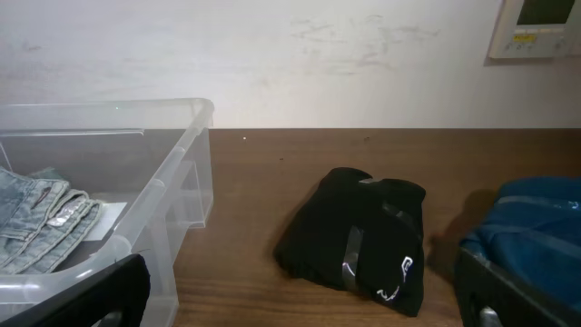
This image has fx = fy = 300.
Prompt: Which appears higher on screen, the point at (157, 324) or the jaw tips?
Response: the jaw tips

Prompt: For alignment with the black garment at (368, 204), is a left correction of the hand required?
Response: no

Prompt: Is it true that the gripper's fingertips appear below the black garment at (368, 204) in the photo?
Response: yes

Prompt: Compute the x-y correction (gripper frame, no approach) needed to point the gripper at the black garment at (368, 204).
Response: right 83 mm, then down 98 mm

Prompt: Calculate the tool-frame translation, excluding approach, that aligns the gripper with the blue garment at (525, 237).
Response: right 215 mm, then down 101 mm

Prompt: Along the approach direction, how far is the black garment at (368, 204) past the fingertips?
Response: 193 mm

